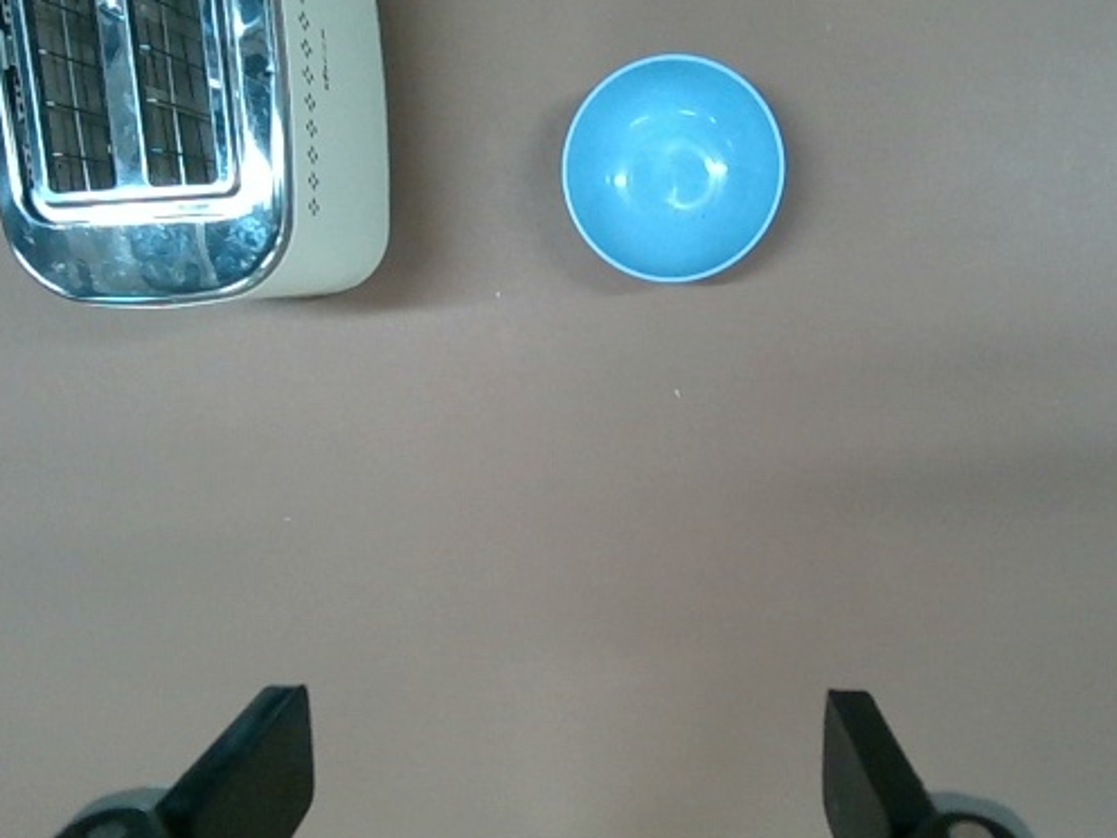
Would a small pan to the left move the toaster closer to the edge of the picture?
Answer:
No
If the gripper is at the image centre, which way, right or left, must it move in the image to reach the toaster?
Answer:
Left
